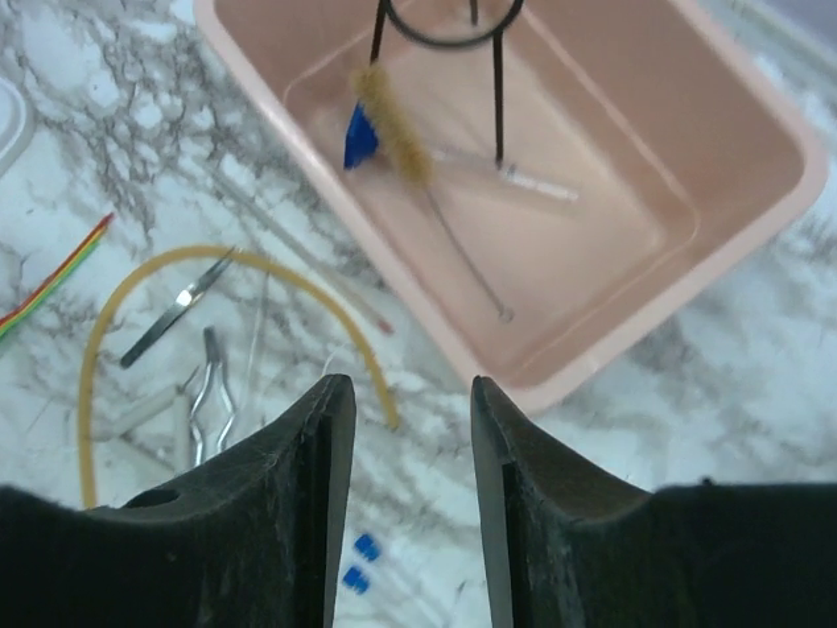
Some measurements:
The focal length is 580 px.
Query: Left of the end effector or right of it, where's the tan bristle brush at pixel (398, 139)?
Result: I'm going with left.
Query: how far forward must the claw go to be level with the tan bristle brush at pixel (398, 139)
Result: 25.6 centimeters ahead.
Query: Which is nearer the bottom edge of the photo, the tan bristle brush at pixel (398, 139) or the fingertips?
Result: The fingertips are closer to the bottom edge than the tan bristle brush at pixel (398, 139).
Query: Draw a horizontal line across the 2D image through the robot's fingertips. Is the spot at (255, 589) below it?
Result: Yes.
